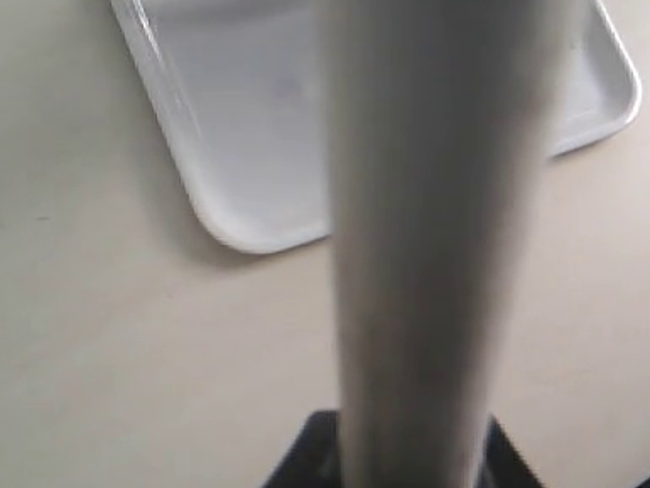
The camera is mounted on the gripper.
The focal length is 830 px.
Depth of the point at (x=509, y=404) from the viewer? (in centimeters) Leave out the unit.
40.6
Compute the depth of the point at (x=39, y=135) in camera coordinates. (in centimeters) Leave out the unit.
40.7
What's the distance from my viewpoint to the point at (x=309, y=336)? (in centimeters) Leave out the unit.
40.0
Depth of the point at (x=318, y=292) from the viewer? (in centimeters) Leave out the unit.
40.6
Give an estimate of the distance between the point at (x=218, y=401) and the point at (x=318, y=292). (in centimeters) Leave out the unit.
6.9
